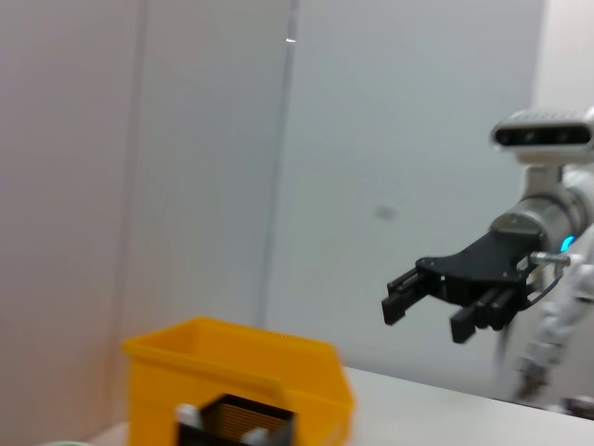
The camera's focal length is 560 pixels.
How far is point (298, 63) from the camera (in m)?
0.979
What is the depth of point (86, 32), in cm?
52.7
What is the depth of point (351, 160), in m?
0.954
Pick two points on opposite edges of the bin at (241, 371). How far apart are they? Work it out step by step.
True span ≈ 23.3 cm
Opposite edges: (128, 381), (347, 381)
Span in the image = 347 - 128 = 219 px
